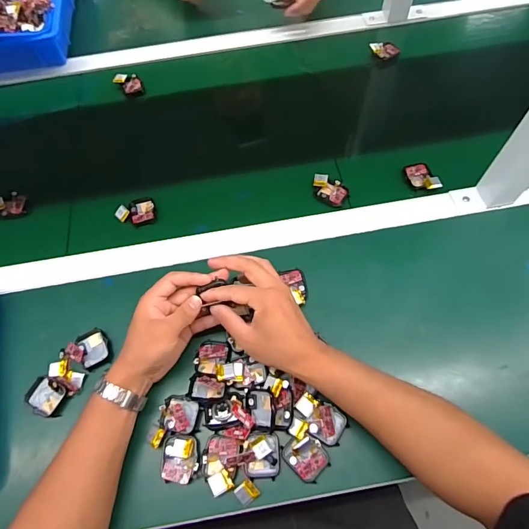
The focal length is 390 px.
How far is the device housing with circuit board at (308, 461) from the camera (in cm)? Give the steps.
Edge pixels: (290, 439), (320, 473)
Physical span ≈ 4.9 cm
Span in pixels = sqrt((320 - 290)^2 + (473 - 439)^2) = 45 px
Distance from the camera = focal length * physical span / span in pixels = 390 * 4.9 / 45 = 42.5 cm
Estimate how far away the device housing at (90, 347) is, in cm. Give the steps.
Edge pixels: (86, 333), (101, 364)
Physical span ≈ 4.3 cm
Span in pixels = sqrt((101 - 86)^2 + (364 - 333)^2) = 34 px
Distance from the camera = focal length * physical span / span in pixels = 390 * 4.3 / 34 = 49.3 cm
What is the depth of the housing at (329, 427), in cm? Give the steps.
Edge pixels: (312, 413), (342, 434)
Physical span ≈ 4.0 cm
Span in pixels = sqrt((342 - 312)^2 + (434 - 413)^2) = 37 px
Distance from the camera = focal length * physical span / span in pixels = 390 * 4.0 / 37 = 42.2 cm
